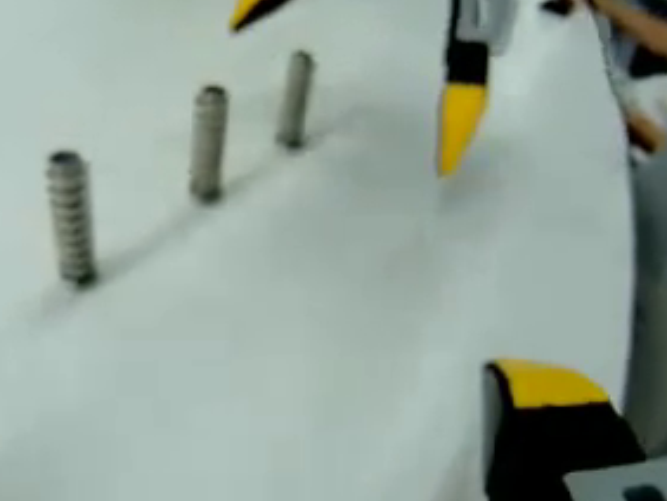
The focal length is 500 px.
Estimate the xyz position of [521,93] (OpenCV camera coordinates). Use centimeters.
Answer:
(18.9, -14.0, 45.0)

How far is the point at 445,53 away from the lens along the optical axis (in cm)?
23.6

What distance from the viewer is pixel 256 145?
286 millimetres

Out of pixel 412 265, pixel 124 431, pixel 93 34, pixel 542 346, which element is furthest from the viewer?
pixel 93 34

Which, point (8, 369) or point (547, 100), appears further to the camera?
point (547, 100)

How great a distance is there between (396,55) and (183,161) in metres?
0.286

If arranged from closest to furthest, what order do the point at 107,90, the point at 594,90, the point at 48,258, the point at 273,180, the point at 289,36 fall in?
the point at 48,258 < the point at 273,180 < the point at 107,90 < the point at 289,36 < the point at 594,90

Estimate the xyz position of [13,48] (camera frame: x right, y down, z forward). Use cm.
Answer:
(-26.3, -16.3, 32.9)

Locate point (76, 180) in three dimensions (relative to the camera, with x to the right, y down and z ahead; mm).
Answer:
(-85, -21, 150)

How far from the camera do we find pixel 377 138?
0.324 meters

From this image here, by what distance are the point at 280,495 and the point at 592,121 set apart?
0.442 meters

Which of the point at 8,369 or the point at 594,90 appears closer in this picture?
the point at 8,369

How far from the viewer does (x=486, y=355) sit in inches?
7.95

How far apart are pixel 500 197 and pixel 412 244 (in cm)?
8.5

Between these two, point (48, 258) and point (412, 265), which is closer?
point (48, 258)

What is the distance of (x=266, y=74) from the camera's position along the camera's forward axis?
369 mm

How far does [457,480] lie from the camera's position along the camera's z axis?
157 mm

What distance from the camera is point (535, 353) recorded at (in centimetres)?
20.8

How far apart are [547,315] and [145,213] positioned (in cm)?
19.7

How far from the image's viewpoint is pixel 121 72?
12.91 inches

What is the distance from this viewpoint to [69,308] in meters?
0.172

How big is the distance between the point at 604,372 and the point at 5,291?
25.8 centimetres

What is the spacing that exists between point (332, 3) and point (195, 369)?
21.39 inches
